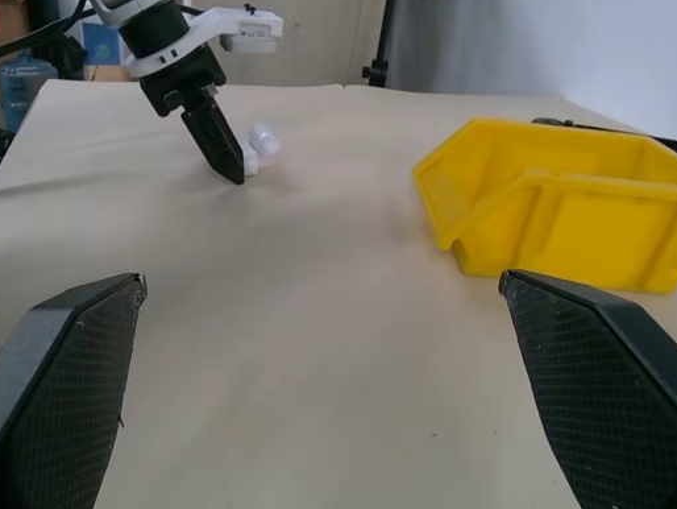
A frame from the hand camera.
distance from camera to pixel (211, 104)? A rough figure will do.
Roughly 38 cm from the viewpoint.

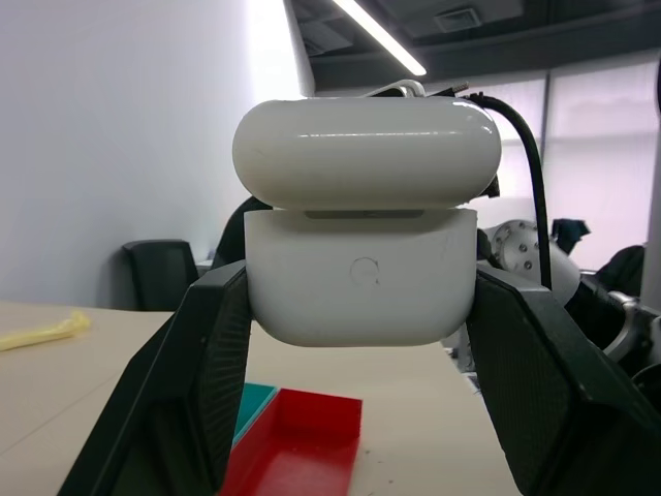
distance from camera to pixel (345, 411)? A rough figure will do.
Roughly 37 cm from the viewpoint.

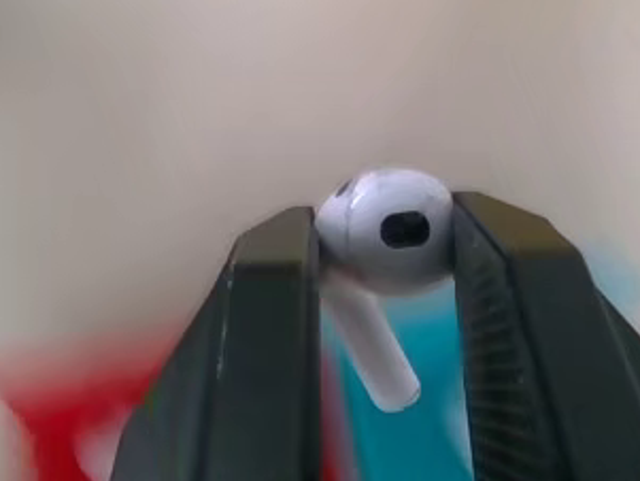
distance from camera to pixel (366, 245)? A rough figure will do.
Roughly 10 cm from the viewpoint.

